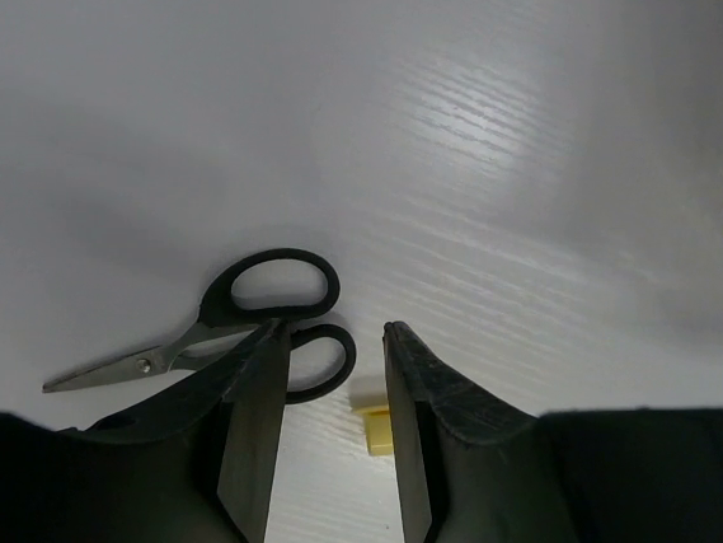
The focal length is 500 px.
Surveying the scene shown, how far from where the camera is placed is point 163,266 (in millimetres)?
176

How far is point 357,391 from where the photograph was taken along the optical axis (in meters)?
0.191

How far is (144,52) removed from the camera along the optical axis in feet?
0.530

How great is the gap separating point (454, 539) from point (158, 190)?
15.0 cm

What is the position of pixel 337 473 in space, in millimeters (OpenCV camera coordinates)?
(-10, 81, 198)

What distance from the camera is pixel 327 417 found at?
0.193 metres

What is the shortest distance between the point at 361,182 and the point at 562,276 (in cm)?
8.4

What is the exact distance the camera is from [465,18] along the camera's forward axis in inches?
6.60

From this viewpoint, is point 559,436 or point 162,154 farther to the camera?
point 162,154

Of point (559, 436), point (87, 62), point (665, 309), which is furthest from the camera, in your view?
point (665, 309)

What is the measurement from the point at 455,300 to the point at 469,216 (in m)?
0.032

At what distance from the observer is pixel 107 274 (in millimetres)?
175

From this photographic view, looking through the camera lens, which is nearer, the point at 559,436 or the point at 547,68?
the point at 559,436

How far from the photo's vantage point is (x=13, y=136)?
16.3cm

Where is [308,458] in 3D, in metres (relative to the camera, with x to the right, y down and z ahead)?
(-0.021, 0.074, 0.196)

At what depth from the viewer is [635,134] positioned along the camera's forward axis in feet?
0.591

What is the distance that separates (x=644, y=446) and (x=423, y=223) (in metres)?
0.151

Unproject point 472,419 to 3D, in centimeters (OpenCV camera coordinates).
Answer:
(1.7, 2.2, 7.6)

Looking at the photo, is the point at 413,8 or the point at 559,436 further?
the point at 413,8

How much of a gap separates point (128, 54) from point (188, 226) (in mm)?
59

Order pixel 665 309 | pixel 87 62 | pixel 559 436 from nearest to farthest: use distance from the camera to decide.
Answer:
pixel 559 436
pixel 87 62
pixel 665 309

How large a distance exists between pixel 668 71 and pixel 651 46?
1.1cm

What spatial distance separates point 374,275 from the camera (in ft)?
0.600
